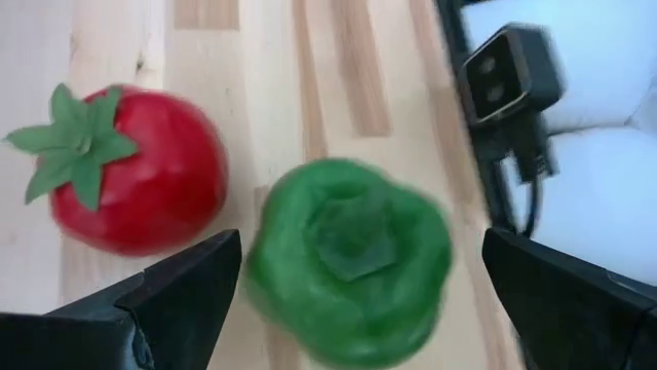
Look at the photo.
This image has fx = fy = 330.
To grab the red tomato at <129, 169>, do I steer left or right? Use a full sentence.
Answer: The side of the gripper that the red tomato at <129, 169> is on is the left.
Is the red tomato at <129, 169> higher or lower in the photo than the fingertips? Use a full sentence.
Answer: The red tomato at <129, 169> is higher in the photo.
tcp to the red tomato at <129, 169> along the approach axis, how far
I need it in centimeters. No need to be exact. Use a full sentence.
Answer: Only counting the approach direction, the red tomato at <129, 169> is forward of the fingertip plane by 1 centimeter.
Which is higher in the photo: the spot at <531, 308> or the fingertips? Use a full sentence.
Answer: In the photo, the fingertips appear higher than the spot at <531, 308>.
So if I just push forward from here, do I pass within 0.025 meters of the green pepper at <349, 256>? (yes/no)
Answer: yes
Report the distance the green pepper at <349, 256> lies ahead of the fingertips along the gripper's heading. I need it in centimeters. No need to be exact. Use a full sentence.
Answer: Along the gripper's pointing direction, the green pepper at <349, 256> lies ahead of the fingertips by 1 centimeter.
